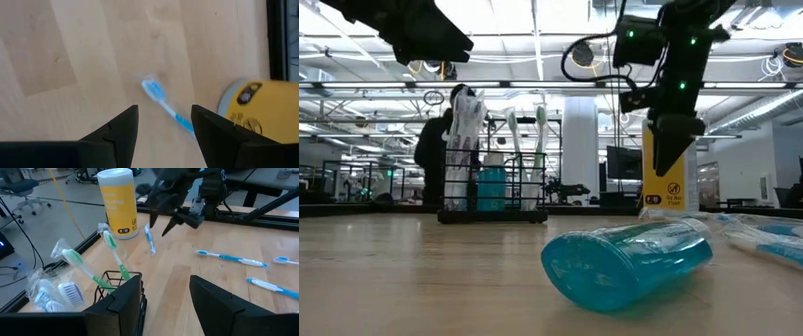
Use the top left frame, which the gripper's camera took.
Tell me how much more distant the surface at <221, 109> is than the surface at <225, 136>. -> around 15.2 cm
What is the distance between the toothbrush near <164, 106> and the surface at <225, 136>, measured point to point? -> around 12.6 cm
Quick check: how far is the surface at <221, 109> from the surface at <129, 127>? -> around 18.2 cm
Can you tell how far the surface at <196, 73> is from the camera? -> around 20.7 cm
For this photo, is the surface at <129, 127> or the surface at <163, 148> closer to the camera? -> the surface at <129, 127>
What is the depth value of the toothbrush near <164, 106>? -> around 19.0 cm
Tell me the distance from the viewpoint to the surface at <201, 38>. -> around 20.3 cm
